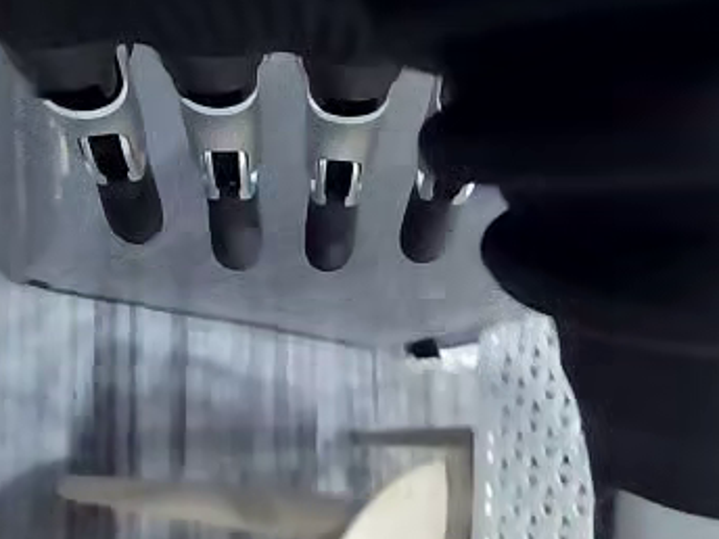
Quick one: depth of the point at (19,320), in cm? It's roughly 58.1 centimeters from the lens.
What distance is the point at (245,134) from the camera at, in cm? I'd say 15.8 centimeters.
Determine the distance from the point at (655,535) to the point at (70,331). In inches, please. It's about 24.7 inches.
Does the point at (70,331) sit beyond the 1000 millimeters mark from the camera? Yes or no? No.
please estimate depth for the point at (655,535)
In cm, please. Approximately 6.4 centimeters.
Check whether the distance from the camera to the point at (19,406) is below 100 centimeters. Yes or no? Yes.
